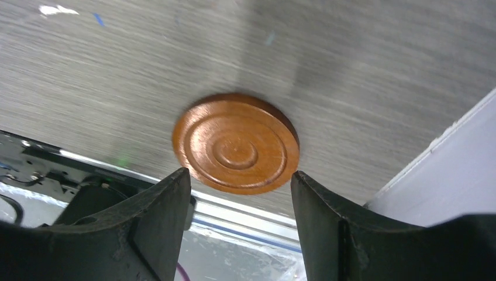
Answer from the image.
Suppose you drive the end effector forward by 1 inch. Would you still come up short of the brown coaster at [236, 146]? Yes
